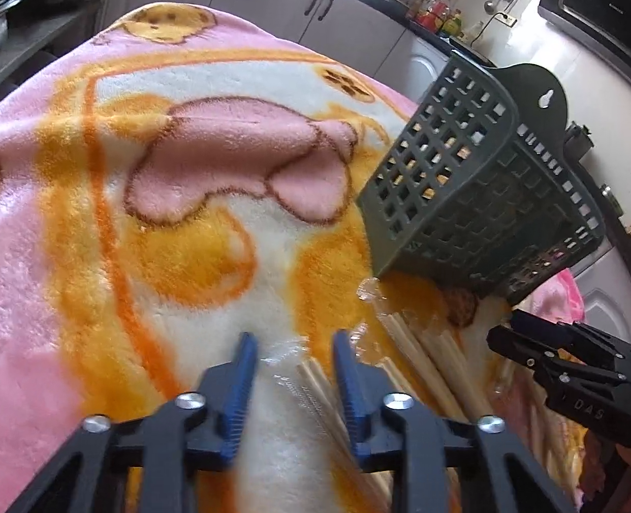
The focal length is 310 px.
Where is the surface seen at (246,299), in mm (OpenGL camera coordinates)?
(-29, -18, -130)

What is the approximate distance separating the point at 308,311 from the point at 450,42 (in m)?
1.43

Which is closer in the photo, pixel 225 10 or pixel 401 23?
pixel 225 10

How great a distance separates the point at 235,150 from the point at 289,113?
0.10m

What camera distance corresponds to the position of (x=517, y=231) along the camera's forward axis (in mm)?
165

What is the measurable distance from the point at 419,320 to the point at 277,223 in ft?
0.32

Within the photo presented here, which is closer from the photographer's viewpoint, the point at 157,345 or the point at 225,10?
the point at 157,345

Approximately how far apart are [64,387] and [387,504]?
136 mm

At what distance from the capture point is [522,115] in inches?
6.69

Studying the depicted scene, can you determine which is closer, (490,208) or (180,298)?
(180,298)

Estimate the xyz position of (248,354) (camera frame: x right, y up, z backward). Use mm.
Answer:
(-24, -35, -107)

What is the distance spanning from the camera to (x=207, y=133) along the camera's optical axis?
0.17 m

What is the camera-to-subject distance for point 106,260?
108mm

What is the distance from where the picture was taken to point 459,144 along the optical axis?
135 millimetres

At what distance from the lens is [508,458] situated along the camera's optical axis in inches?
2.10

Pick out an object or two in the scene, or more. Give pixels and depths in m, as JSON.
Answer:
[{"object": "dark green slotted utensil basket", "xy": [483, 200], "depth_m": 0.141}, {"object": "blanket", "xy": [35, 302], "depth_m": 0.082}]

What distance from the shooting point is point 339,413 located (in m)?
0.12

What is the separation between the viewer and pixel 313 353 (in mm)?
130
